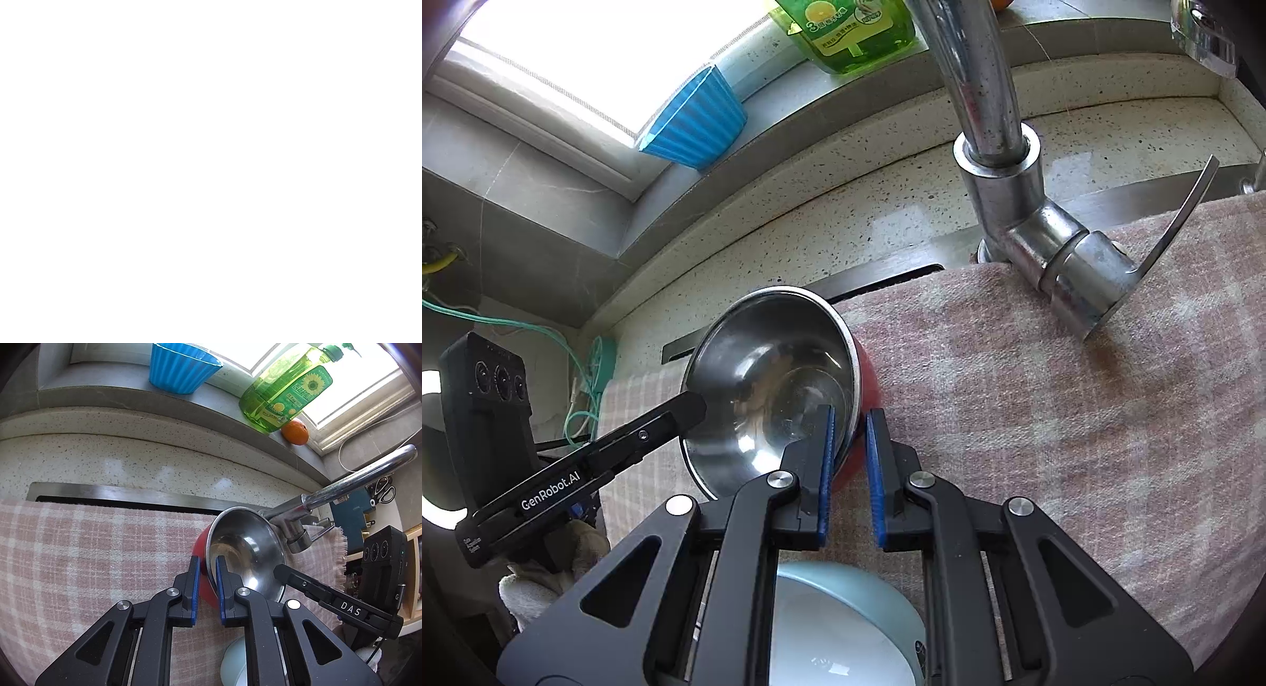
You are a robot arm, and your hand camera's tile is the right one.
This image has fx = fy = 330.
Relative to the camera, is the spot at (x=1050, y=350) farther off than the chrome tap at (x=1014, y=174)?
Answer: yes
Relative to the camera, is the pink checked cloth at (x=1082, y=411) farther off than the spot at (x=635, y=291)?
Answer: no
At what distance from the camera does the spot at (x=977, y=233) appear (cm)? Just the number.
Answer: 20.0
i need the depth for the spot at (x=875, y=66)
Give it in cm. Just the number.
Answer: 18.4
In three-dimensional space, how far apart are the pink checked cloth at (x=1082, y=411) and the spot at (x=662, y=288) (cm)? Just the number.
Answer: 50.1
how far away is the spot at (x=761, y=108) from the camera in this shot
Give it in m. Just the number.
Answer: 0.252
